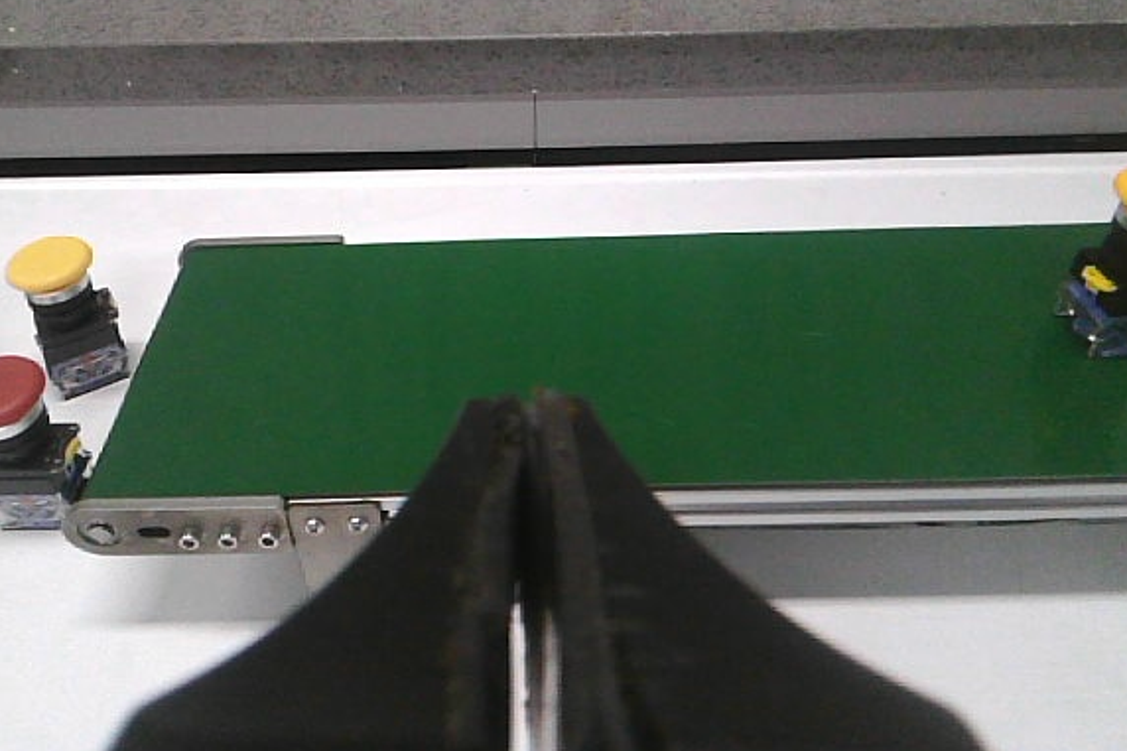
Query: the depth at the domed yellow-orange button at (50, 265) in inches? A rough figure will do. Tell me briefly.
Result: 18in or so.
Query: Is the domed yellow-orange button at (50, 265) small enough across to fit a 0.7in opening?
Result: No
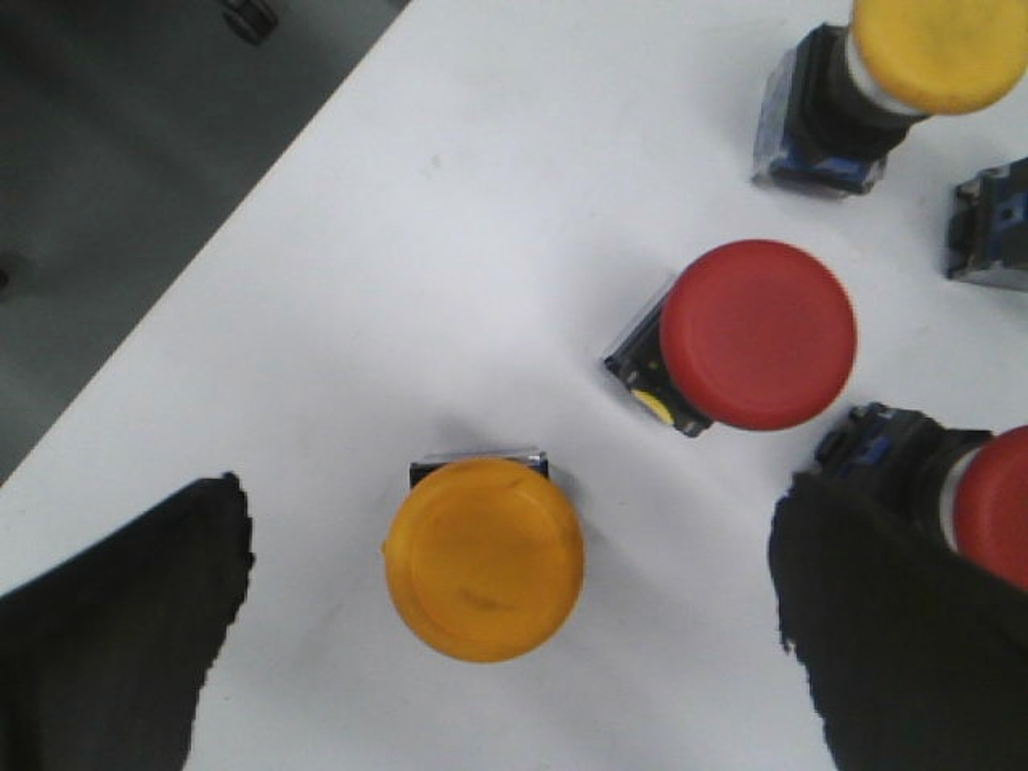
Query: the depth at the red button at (758, 325) in inches? A rough figure will do. Tell me briefly.
Result: 6in or so.
Query: Is the red button at (758, 325) small enough across to fit a 0.93in opening?
Result: No
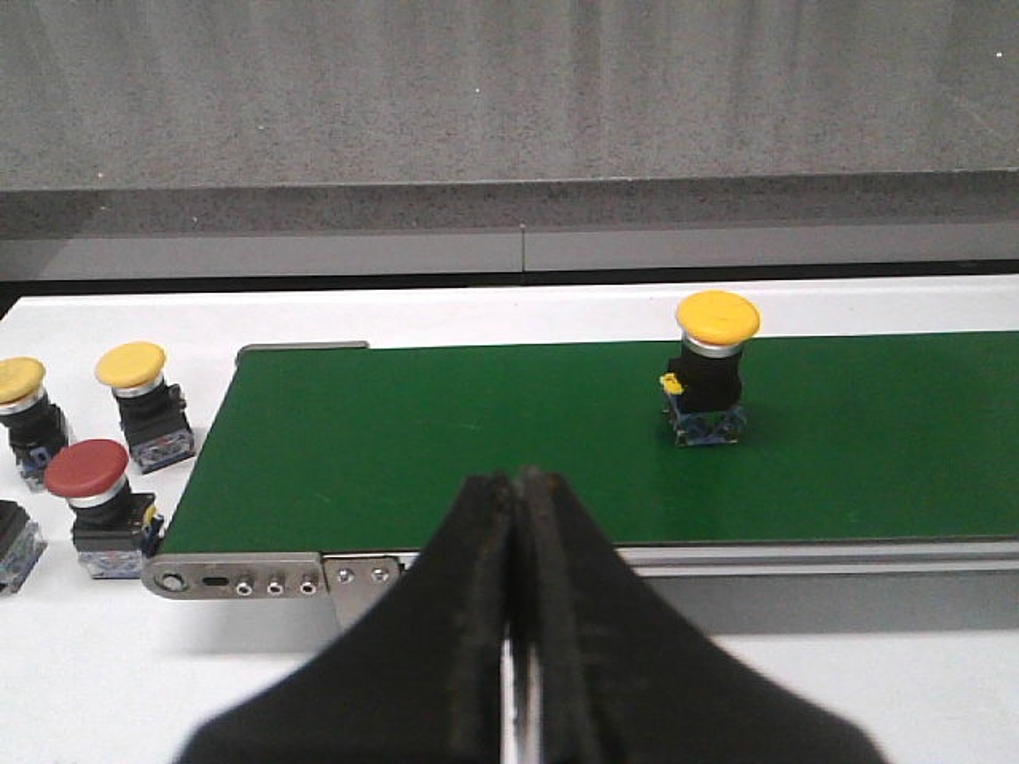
Query: the depth at the yellow button at (23, 374) in inches? A rough figure will do. Tell me briefly.
Result: 18in or so.
